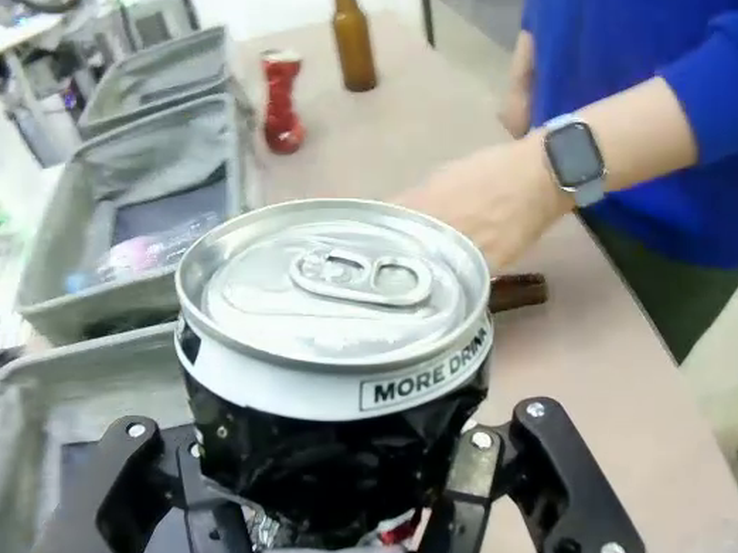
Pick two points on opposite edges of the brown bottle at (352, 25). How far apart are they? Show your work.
True span ≈ 4.8 cm
Opposite edges: (333, 29), (367, 23)
Apparent span = √((367 - 333)² + (29 - 23)²) = 35 px
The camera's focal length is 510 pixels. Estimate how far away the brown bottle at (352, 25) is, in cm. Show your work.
Distance from the camera = focal length · true span / apparent span = 510 · 4.8 / 35 = 69.9 cm
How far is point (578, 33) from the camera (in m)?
0.45
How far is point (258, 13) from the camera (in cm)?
185.4
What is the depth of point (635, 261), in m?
0.55
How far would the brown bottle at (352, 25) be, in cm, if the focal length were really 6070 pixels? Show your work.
Distance from the camera = focal length · true span / apparent span = 6070 · 4.8 / 35 = 832.5 cm
